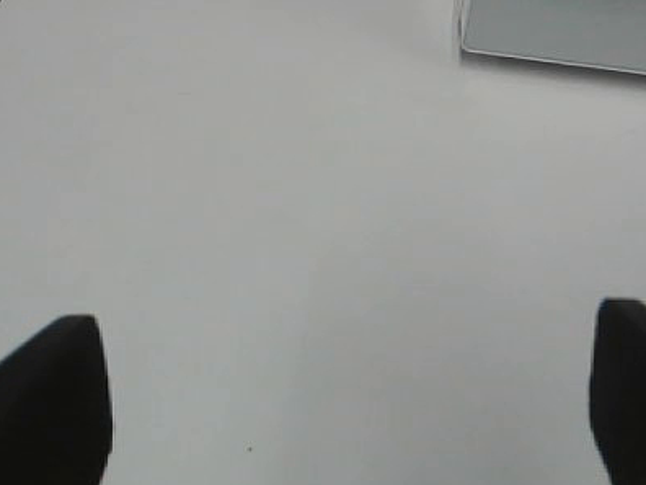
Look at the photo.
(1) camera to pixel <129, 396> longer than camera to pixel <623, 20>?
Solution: No.
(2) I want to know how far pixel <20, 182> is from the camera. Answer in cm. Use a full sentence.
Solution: Pixel <20, 182> has a depth from the camera of 46.3 centimeters.
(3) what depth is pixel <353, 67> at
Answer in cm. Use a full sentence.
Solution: The distance from the camera to pixel <353, 67> is 52.5 centimeters.
